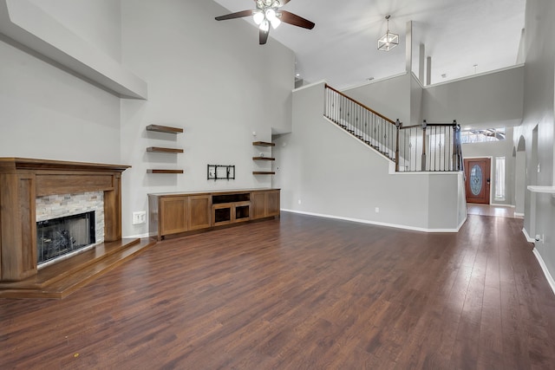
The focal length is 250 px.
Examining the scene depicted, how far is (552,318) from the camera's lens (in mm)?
2033

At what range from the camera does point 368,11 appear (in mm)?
5988

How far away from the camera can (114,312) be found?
2.12 m

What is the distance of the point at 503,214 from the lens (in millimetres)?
7410

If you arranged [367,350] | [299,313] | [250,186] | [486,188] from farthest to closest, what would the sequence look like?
[486,188]
[250,186]
[299,313]
[367,350]

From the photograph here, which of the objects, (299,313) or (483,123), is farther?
(483,123)

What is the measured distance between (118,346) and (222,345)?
708 mm

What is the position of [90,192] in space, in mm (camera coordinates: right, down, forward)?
(-2740, 114, 3627)

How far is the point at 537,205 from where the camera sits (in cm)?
377

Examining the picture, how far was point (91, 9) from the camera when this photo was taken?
11.4 feet

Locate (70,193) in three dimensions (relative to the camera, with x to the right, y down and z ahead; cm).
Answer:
(-265, 11, 317)

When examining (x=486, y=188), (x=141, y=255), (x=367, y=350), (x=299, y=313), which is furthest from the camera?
(x=486, y=188)

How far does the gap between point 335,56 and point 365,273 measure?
7612 mm

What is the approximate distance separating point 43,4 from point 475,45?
9957 mm

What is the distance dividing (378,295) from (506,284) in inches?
59.7

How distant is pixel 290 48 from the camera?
7.58m

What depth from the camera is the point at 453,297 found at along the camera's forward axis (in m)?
2.38

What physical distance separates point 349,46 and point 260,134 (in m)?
4.02

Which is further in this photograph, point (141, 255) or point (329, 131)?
point (329, 131)

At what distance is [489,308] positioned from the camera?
2.20 meters

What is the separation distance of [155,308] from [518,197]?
975 centimetres

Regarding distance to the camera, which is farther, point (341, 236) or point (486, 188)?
point (486, 188)

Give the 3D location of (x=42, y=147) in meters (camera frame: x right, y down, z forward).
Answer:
(-2.84, -0.45, 3.00)
